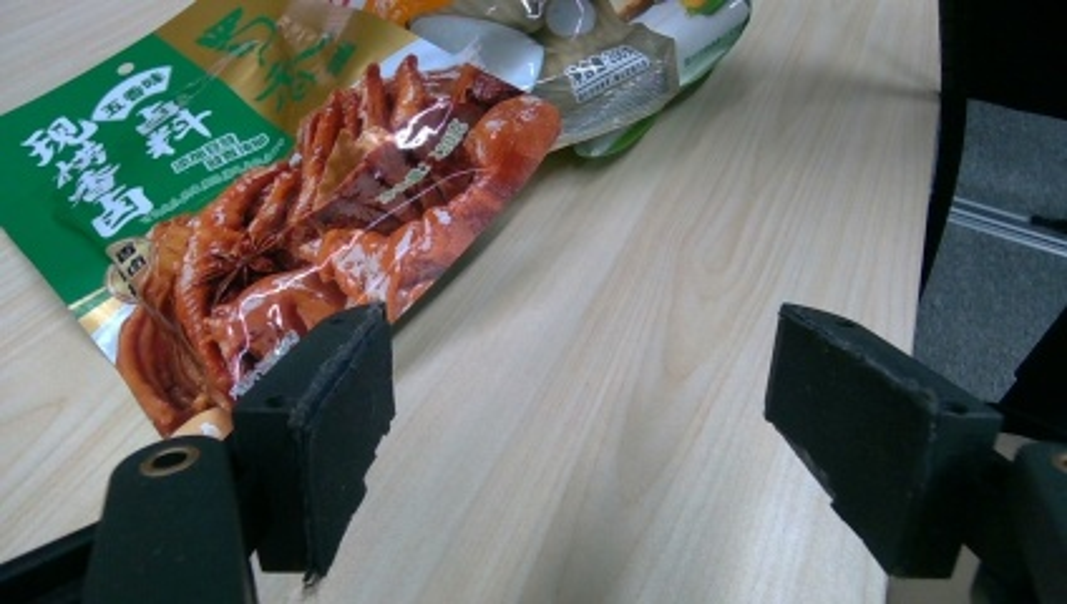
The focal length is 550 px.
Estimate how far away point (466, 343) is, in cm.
18.5
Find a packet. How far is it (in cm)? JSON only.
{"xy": [265, 169], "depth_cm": 21.2}
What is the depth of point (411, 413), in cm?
16.9
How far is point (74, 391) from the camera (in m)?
0.173
